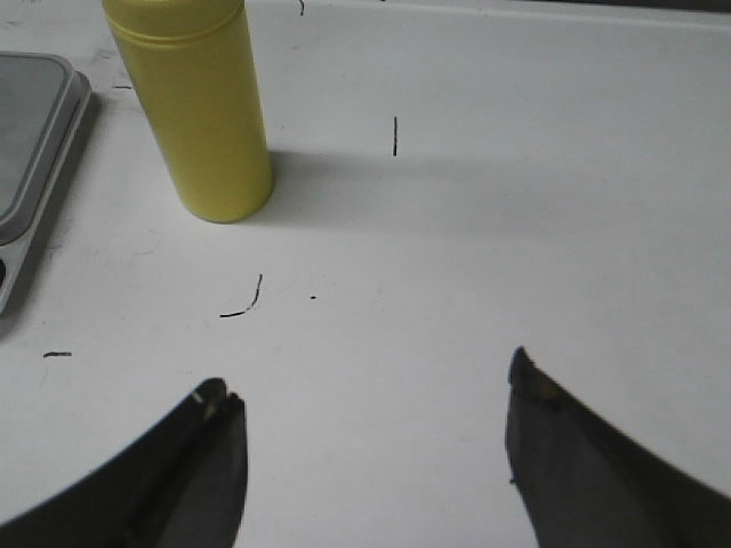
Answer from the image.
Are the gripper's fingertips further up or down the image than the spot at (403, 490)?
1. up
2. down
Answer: 1
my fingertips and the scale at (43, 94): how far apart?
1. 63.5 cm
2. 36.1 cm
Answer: 2
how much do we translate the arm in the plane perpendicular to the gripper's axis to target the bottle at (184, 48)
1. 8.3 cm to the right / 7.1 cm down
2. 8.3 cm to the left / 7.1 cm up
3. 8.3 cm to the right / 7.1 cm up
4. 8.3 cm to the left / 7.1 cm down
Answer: 2
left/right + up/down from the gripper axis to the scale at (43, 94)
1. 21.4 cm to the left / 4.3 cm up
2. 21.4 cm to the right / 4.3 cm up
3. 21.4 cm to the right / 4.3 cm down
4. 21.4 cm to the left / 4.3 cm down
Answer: 1
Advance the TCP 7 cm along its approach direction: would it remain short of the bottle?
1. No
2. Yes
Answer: 2
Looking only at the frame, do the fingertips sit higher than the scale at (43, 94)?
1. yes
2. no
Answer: 2
